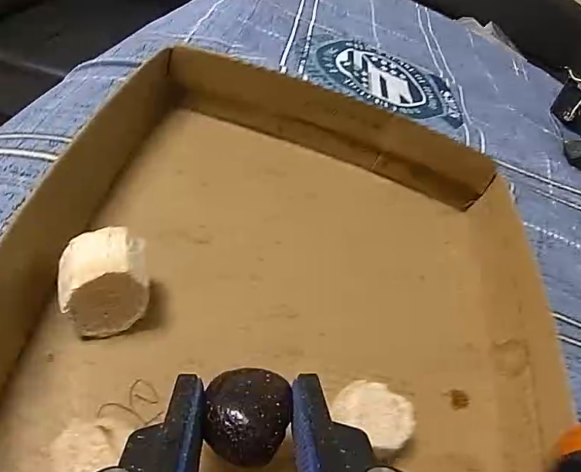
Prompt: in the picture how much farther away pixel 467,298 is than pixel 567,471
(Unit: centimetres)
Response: ~13.0 centimeters

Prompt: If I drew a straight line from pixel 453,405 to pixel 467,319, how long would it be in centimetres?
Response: ~5.2 centimeters

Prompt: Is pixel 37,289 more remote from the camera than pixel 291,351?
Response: no

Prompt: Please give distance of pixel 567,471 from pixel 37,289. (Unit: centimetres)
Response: ~17.2 centimeters

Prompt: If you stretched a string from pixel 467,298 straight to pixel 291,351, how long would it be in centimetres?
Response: ~10.6 centimeters

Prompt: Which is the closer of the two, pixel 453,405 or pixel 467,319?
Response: pixel 453,405

